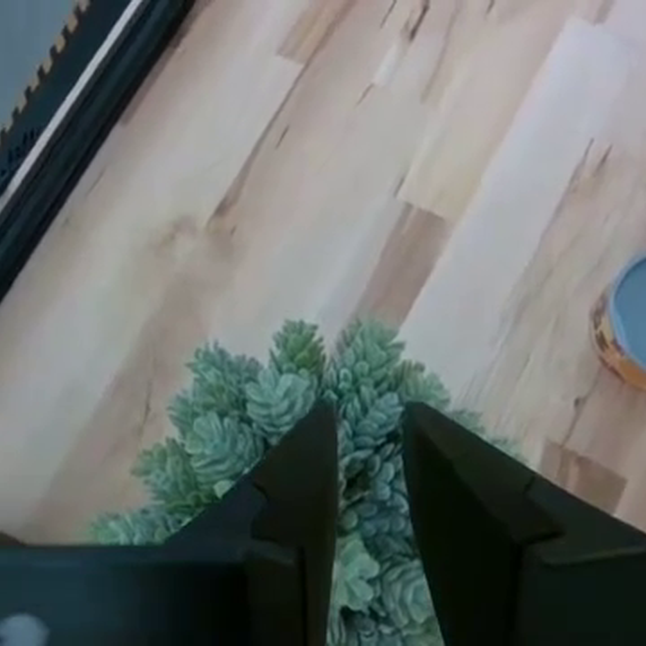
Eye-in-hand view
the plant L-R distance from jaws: left: 3.9 cm
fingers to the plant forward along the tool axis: 8.6 cm
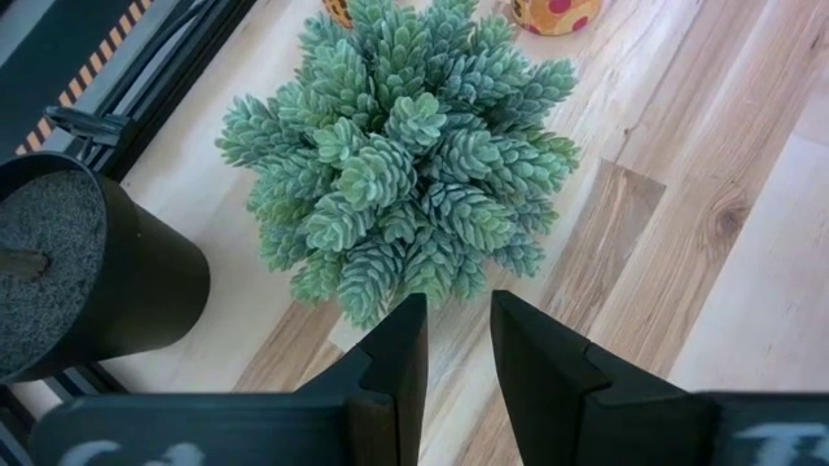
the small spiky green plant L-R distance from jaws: left: 1.6 cm
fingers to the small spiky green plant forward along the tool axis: 4.8 cm
